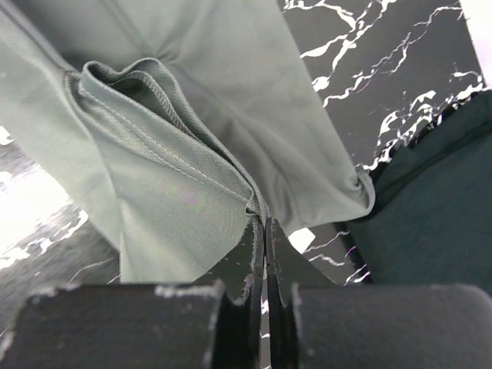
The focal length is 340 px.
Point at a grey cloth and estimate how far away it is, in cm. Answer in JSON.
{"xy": [219, 46], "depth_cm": 27.0}
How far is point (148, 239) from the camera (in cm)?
22.2
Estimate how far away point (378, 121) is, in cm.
33.9
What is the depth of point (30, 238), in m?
0.249
